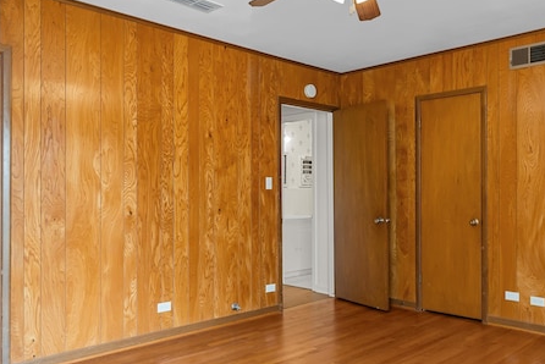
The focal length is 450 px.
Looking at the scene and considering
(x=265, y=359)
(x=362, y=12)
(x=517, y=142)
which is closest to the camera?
(x=362, y=12)

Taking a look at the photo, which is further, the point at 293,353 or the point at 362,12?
the point at 293,353

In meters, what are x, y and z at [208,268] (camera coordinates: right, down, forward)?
(-0.59, 0.80, 4.23)

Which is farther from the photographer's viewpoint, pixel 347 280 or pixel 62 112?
pixel 347 280

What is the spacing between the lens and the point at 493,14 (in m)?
3.55

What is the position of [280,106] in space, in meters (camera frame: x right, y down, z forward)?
(0.09, -0.81, 4.94)

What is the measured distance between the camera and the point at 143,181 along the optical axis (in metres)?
3.85

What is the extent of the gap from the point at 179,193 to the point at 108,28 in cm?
143

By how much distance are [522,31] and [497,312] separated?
8.50ft

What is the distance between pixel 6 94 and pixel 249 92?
212 centimetres

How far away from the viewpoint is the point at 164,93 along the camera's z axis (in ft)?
13.2

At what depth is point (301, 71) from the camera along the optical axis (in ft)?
16.8

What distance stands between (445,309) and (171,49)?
364 cm

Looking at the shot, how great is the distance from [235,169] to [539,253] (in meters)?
2.91

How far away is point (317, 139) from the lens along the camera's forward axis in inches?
222

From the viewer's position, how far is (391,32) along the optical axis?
403 cm

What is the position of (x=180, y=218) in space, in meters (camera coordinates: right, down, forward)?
(-0.80, 0.32, 4.06)

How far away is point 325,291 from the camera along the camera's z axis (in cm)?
555

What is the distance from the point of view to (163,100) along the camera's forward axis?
3999 millimetres

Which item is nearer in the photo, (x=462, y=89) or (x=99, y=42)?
(x=99, y=42)

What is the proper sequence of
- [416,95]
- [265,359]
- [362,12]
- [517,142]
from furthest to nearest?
[416,95]
[517,142]
[265,359]
[362,12]

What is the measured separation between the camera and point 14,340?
319 centimetres

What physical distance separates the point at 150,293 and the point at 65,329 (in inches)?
27.0
